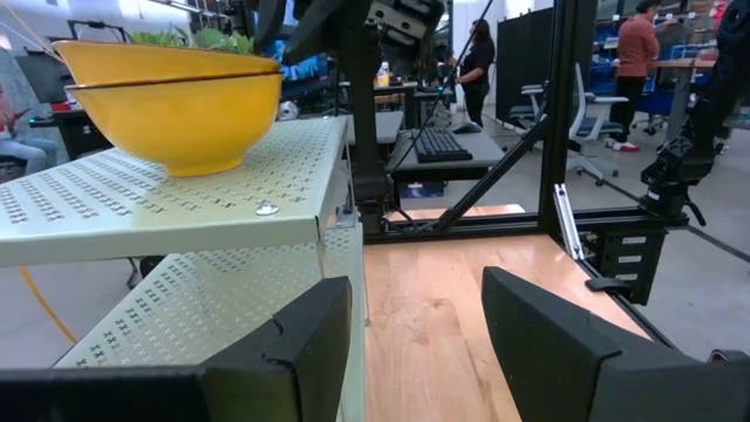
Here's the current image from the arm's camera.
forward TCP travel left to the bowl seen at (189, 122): 10.5 cm.
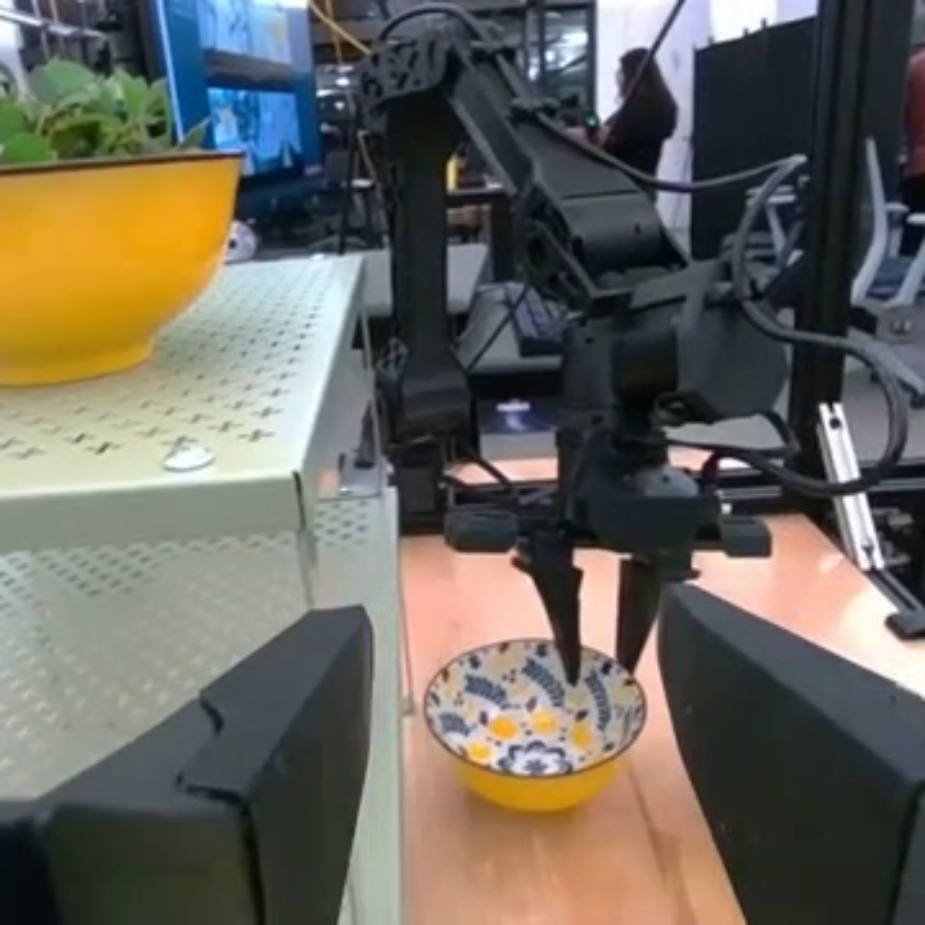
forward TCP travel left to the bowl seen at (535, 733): 31.6 cm.
